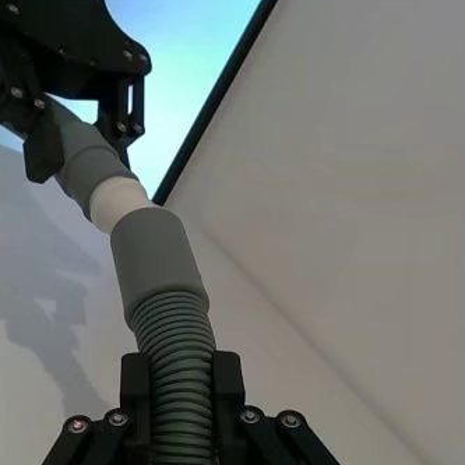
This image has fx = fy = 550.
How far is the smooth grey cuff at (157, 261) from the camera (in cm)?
20.7
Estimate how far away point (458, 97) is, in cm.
66.9
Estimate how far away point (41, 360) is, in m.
0.371
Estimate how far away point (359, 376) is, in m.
0.704
